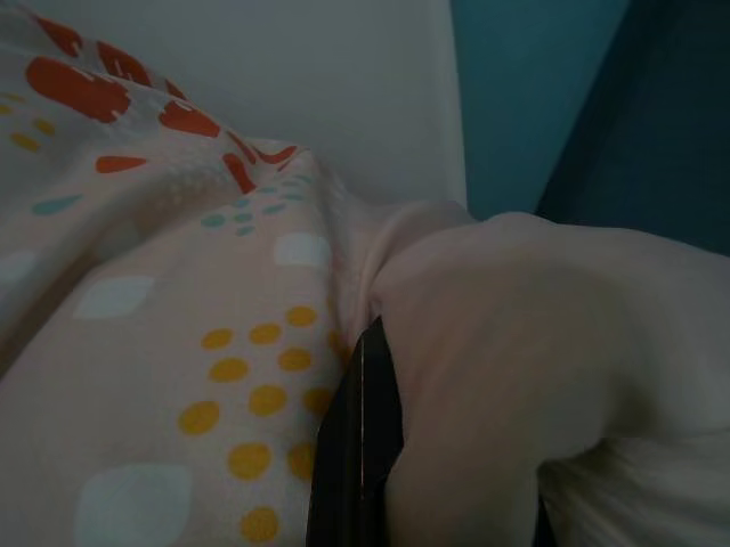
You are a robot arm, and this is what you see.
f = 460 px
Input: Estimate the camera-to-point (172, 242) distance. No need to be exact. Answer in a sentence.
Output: Point (172, 242) appears at a camera distance of 0.12 m.
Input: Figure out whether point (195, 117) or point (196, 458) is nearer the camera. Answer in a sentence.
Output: Point (196, 458) and point (195, 117) differ in depth, and the closer of them is point (196, 458).
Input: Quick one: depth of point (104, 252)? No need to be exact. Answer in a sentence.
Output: In this image, the depth of point (104, 252) is roughly 0.11 m.
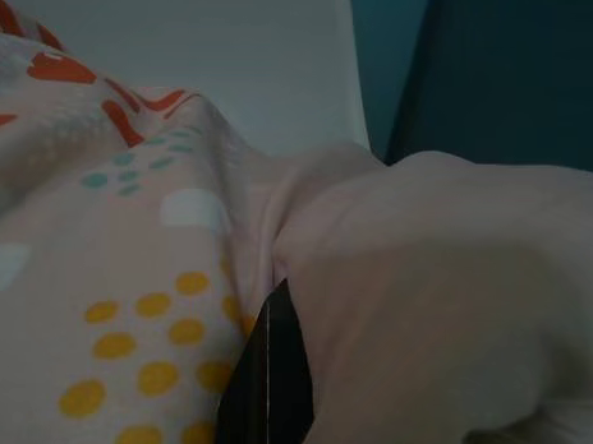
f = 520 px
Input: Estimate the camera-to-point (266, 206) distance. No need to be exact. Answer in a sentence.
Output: Point (266, 206) appears at a camera distance of 0.12 m.
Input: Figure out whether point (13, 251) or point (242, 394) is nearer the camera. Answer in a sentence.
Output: Point (242, 394) and point (13, 251) differ in depth, and the closer of them is point (242, 394).
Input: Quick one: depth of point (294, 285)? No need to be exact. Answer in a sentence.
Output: In this image, the depth of point (294, 285) is roughly 0.09 m.
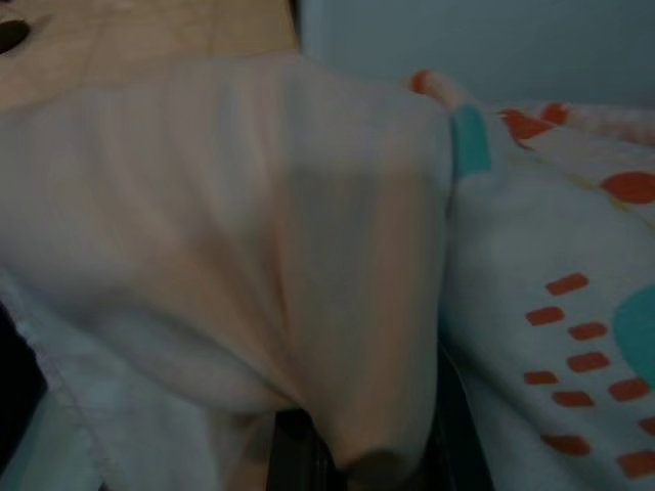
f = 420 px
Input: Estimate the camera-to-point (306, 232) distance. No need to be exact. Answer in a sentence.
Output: Point (306, 232) appears at a camera distance of 0.07 m.
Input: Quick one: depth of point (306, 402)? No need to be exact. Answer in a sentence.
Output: In this image, the depth of point (306, 402) is roughly 0.06 m.
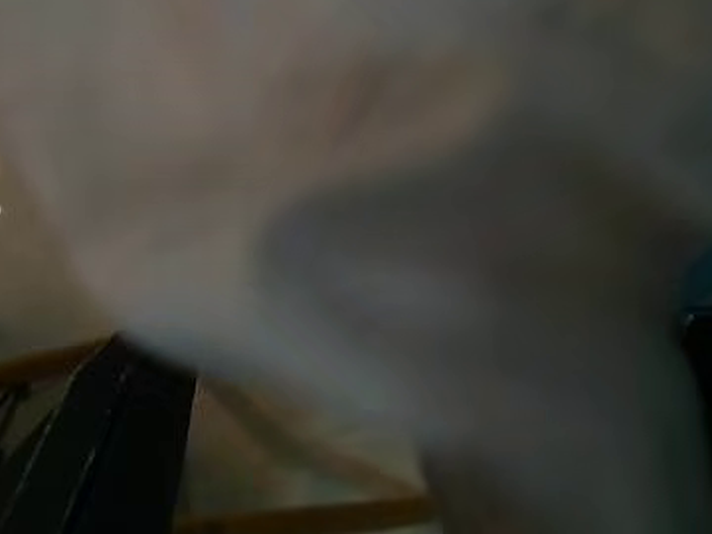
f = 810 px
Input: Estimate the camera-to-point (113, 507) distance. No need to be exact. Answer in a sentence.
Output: Point (113, 507) appears at a camera distance of 0.08 m.
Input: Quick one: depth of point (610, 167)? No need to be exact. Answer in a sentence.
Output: In this image, the depth of point (610, 167) is roughly 0.08 m.
